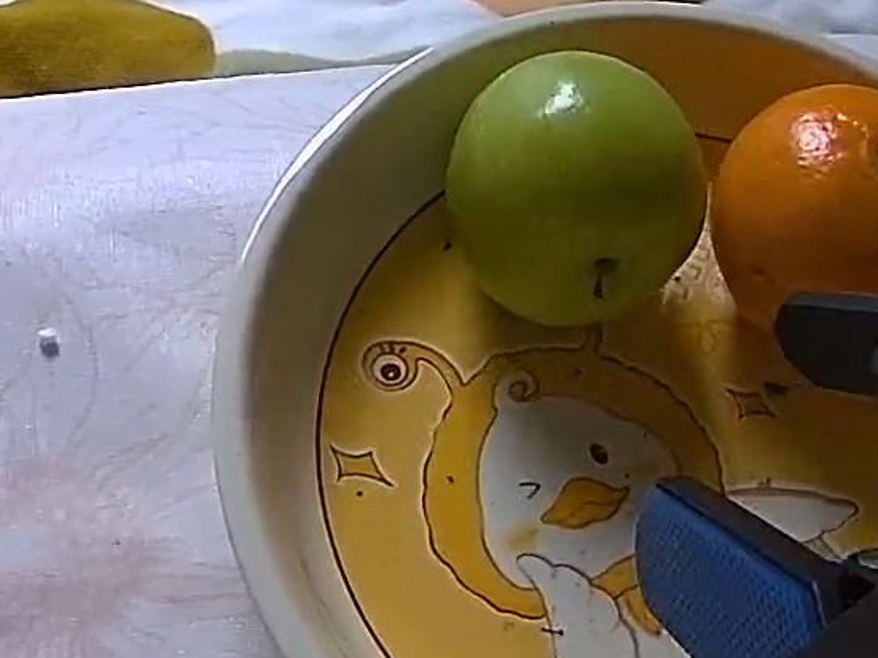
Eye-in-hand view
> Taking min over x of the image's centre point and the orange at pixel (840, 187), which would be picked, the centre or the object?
The centre.
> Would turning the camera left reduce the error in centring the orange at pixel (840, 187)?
No.
